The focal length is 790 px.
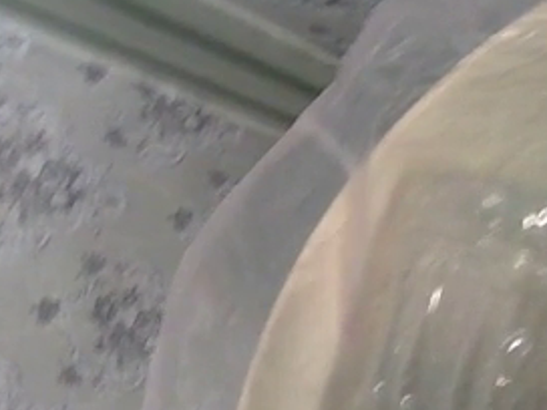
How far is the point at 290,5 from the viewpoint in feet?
1.233

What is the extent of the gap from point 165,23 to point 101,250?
0.369 feet

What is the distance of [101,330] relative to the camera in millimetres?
372

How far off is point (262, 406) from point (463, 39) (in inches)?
4.12

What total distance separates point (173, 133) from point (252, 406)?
0.226m

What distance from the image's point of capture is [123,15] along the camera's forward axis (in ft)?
1.182

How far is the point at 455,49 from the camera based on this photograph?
17.6cm

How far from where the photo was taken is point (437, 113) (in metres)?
0.185

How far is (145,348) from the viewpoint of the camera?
388 mm

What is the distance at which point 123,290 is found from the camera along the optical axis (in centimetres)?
38.1

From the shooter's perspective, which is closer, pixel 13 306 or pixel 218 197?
pixel 13 306

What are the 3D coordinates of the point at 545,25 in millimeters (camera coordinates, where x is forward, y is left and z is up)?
(169, -57, 38)

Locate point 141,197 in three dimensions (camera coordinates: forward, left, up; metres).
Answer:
(0.390, 0.066, 0.003)

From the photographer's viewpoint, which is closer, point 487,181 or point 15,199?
point 487,181

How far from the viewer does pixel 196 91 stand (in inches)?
16.21

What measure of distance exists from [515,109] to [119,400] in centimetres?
25.7

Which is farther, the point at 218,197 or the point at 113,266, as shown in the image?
the point at 218,197
